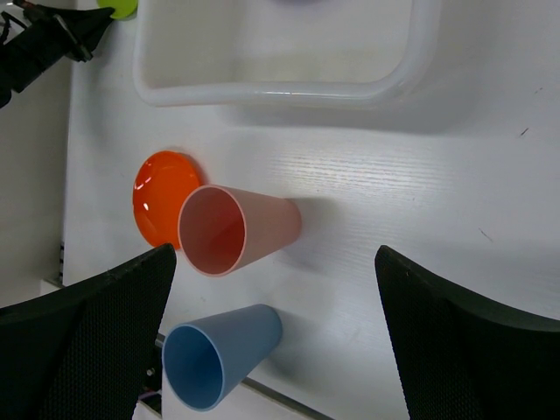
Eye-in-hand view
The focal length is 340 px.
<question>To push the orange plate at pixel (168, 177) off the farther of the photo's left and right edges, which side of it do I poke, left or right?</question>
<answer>left</answer>
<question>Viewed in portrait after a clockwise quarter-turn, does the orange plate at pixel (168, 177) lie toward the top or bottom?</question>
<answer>top</answer>
